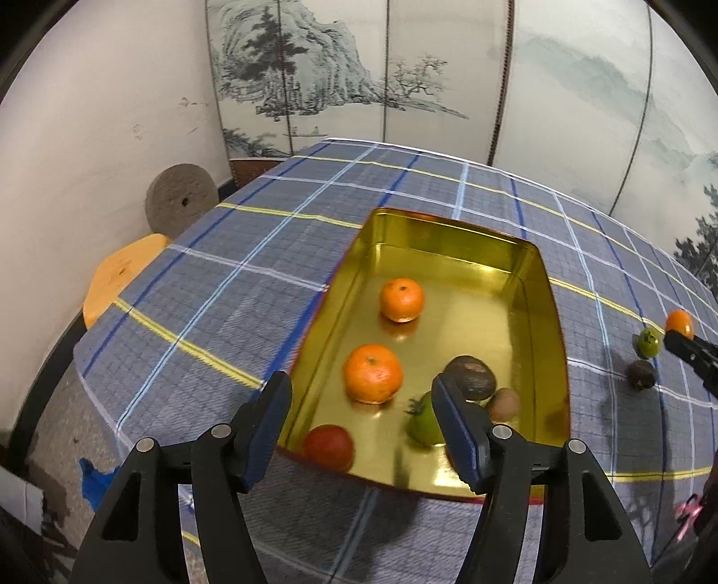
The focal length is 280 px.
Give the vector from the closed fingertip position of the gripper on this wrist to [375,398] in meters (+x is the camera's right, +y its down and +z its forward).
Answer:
(0.011, 0.026, 0.039)

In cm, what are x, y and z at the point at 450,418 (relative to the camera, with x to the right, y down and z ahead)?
(3.2, 4.1, 8.8)

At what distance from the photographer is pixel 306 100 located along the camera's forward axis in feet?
3.303

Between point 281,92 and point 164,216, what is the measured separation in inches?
33.94

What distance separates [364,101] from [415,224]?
1.020 m

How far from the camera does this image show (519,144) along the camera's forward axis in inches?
26.26

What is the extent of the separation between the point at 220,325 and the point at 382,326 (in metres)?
0.147

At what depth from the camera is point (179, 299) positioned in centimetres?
25.0

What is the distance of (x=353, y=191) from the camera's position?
1.289 feet

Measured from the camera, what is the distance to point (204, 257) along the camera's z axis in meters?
0.295

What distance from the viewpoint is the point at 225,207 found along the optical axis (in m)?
0.373

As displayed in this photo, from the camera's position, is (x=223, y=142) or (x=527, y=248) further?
(x=223, y=142)

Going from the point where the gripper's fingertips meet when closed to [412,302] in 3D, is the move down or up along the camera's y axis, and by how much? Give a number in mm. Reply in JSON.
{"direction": "up", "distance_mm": 36}

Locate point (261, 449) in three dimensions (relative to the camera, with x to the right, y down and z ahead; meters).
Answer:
(-0.031, 0.046, 0.074)

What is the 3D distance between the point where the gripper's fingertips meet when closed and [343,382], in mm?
71

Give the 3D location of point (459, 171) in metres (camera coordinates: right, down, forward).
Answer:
(0.194, -0.256, 0.467)

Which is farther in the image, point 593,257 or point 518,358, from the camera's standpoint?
point 593,257

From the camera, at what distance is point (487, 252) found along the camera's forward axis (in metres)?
0.265

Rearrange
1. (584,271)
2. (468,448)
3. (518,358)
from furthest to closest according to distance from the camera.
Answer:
(584,271), (518,358), (468,448)

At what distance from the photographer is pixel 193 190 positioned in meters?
1.233

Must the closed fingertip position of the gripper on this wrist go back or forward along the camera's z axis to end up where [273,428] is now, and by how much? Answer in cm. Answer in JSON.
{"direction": "back", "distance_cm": 4.5}

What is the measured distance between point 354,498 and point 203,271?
274mm

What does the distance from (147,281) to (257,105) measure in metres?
1.309

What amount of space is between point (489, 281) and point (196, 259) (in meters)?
0.338

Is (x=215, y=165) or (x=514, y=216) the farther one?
(x=215, y=165)

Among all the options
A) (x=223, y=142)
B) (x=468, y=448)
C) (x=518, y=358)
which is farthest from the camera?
(x=223, y=142)

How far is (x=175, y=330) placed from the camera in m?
0.224
